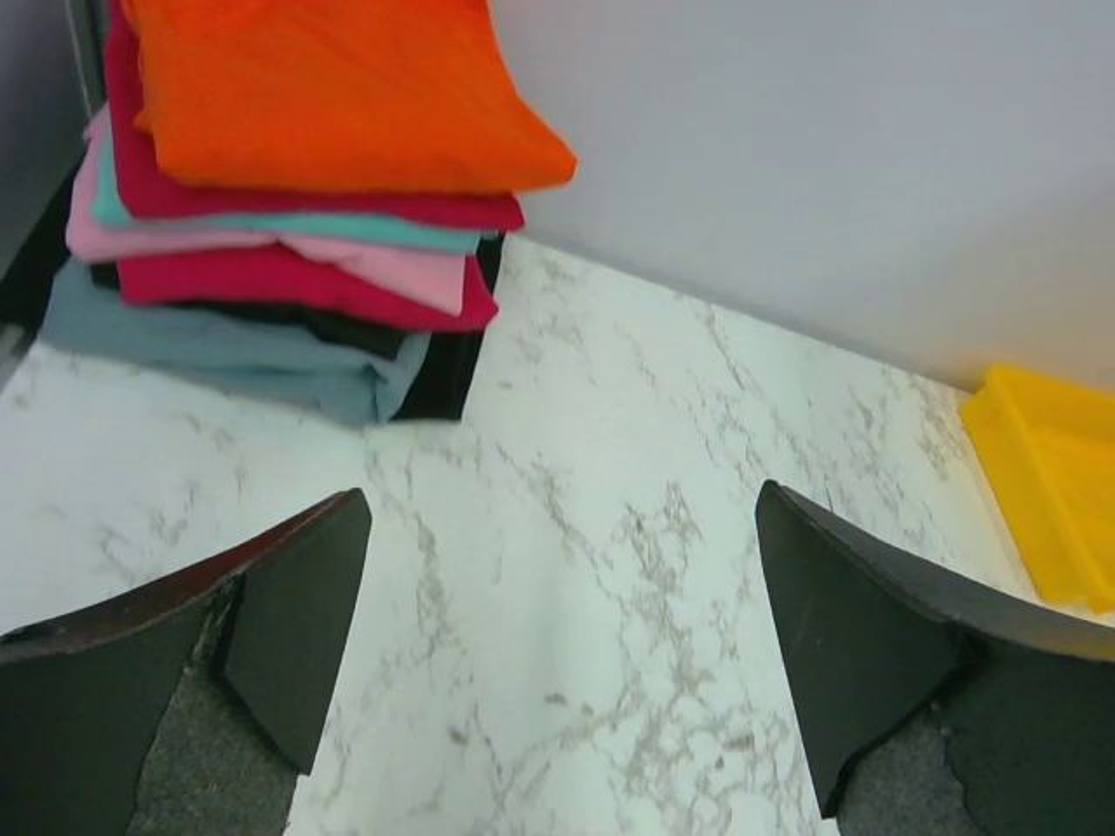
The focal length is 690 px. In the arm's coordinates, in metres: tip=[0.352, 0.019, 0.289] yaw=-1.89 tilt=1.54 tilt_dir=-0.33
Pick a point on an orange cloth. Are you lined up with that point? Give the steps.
Orange cloth: at (272, 94)
Going straight down, the gripper lands at: (376, 759)
Offset right in the image ≈ -0.121 m
Offset up in the image ≈ 0.259 m
Image right, in the arm's axes = (cos(yaw), sin(yaw)) = (cos(-1.89), sin(-1.89)) = (-0.314, -0.949)
Image up, in the arm's axes = (-sin(yaw), cos(yaw)) = (0.949, -0.314)
Move = offset right * image right + offset up * image up = -0.121 * (-0.314, -0.949) + 0.259 * (0.949, -0.314) = (0.284, 0.034) m
Goal = tip + move = (0.352, 0.019) + (0.284, 0.034) = (0.636, 0.053) m
Distance to move = sqrt(0.284^2 + 0.034^2) = 0.286 m
Lined up (within 0.02 m)? 0.286 >= 0.02, so no
